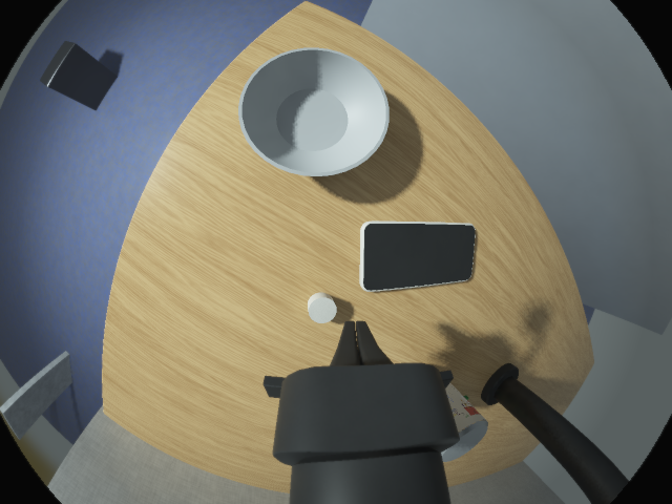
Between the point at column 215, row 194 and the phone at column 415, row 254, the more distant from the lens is the phone at column 415, row 254.
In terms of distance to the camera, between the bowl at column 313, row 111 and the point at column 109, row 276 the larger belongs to the point at column 109, row 276.
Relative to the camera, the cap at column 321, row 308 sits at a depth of 21.1 cm.
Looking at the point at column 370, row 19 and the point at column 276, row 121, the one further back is the point at column 370, row 19.
